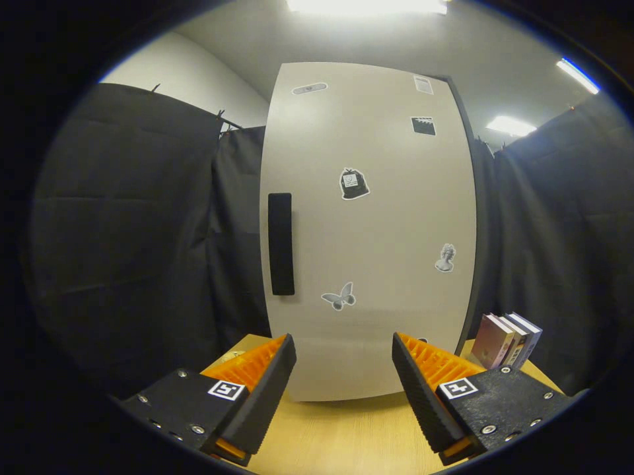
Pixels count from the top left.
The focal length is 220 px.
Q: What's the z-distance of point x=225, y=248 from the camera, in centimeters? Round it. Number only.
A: 96
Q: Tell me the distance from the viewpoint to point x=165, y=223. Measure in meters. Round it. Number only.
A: 0.75
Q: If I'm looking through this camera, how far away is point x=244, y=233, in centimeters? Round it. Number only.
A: 96
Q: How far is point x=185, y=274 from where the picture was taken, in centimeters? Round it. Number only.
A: 82
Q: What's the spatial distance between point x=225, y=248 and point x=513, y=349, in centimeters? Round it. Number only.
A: 118
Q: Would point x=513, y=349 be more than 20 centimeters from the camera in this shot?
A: yes
